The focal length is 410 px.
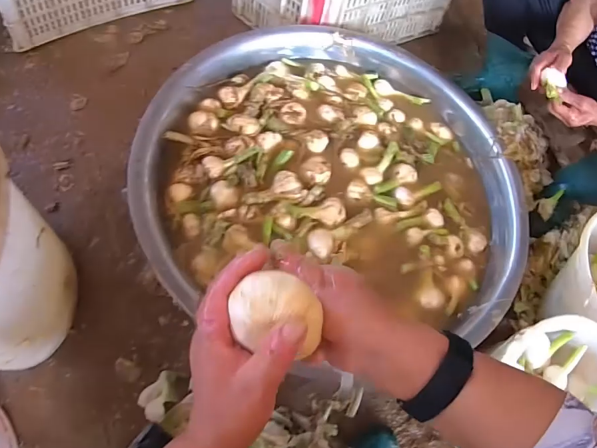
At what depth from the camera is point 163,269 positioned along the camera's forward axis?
20.10 inches

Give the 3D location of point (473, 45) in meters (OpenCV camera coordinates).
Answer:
(0.503, -0.540, 1.051)

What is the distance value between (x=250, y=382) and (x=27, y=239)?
1.229 ft

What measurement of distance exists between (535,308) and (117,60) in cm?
108.4

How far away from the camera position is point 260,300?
0.241 meters

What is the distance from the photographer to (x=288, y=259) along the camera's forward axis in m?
0.297

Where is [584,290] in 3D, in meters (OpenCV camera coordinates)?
(0.435, 0.082, 0.509)

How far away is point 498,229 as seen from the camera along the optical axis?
69.6 cm

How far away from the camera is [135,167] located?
1.898 feet

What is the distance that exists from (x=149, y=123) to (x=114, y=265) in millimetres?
252

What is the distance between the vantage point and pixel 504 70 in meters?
0.873

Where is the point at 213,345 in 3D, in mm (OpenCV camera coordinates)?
(-52, 73, 241)

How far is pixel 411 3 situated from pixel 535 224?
60.4cm

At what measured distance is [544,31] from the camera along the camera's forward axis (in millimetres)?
756

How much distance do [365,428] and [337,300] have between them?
441 millimetres

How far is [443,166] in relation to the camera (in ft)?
2.432

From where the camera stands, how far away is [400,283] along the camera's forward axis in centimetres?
63.4
